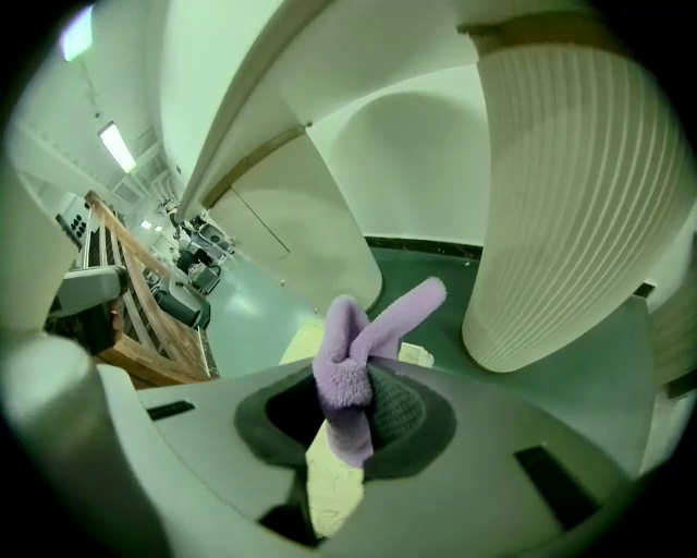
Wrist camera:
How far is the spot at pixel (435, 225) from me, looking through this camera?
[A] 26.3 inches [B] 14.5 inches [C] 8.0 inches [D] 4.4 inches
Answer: [A] 26.3 inches
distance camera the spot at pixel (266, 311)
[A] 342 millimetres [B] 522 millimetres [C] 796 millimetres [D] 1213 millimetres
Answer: [D] 1213 millimetres
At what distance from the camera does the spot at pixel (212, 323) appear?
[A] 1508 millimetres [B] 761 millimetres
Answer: [A] 1508 millimetres
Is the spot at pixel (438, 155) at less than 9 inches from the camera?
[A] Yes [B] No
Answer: [B] No
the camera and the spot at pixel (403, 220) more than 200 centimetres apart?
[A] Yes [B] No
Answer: [B] No
